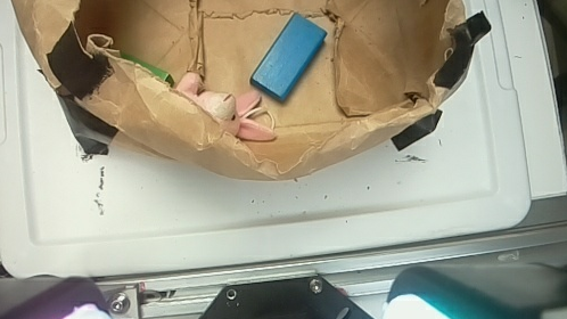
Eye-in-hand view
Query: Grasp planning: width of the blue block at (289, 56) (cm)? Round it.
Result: 3 centimeters
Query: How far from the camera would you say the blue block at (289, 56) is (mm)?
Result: 275 millimeters
